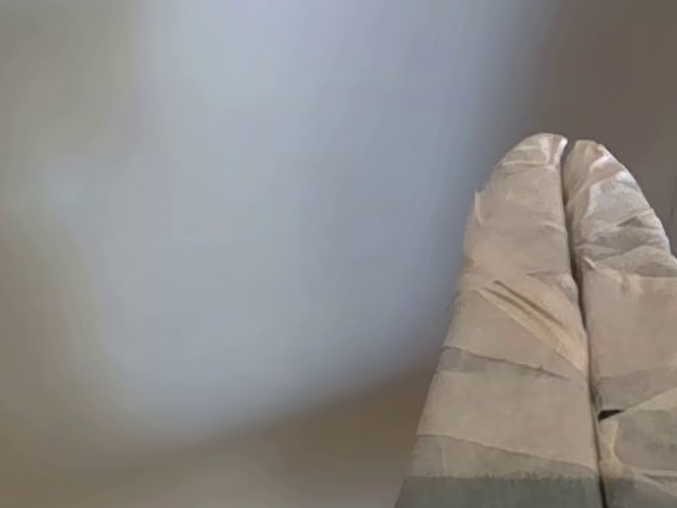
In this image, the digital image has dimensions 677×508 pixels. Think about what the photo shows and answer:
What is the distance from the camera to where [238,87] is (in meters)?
0.326

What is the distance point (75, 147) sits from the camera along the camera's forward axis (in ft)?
1.056

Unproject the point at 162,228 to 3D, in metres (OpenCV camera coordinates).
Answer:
(-0.068, -0.011, 0.362)

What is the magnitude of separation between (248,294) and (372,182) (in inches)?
3.05

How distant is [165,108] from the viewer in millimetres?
321

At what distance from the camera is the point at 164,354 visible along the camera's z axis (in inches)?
16.44

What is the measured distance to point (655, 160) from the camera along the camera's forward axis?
44.9 cm

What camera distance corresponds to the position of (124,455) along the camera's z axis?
1.518 feet

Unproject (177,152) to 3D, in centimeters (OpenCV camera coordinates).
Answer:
(-5.8, -3.9, 33.7)

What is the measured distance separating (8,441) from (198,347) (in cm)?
9.1

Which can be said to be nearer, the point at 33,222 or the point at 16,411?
the point at 33,222

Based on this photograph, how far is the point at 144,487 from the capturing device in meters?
0.489

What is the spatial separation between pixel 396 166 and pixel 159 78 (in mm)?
113

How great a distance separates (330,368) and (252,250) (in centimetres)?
10.9

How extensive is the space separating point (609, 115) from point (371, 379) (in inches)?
7.76

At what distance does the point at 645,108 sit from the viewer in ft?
1.364

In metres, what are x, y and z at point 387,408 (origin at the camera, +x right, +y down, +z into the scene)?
(0.030, 0.090, 0.522)

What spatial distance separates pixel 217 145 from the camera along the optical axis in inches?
13.43

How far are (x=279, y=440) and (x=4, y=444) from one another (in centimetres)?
14.2
